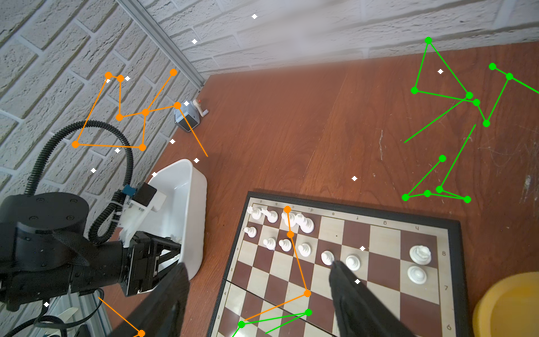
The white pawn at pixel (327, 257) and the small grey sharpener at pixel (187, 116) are 0.513 meters apart.
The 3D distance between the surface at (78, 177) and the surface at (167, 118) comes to 0.320 meters.
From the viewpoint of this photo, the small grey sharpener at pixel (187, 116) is 0.577 meters away.
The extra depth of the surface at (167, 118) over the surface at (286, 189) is 0.378 meters.
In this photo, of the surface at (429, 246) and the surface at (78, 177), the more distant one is the surface at (78, 177).
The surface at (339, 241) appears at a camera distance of 0.256 meters.
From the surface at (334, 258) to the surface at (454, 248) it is 0.124 meters.
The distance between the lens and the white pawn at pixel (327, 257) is 0.247 meters.
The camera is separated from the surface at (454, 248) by 0.200 meters.
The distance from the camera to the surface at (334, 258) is 0.250 meters.
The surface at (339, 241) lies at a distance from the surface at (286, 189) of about 0.124 meters.
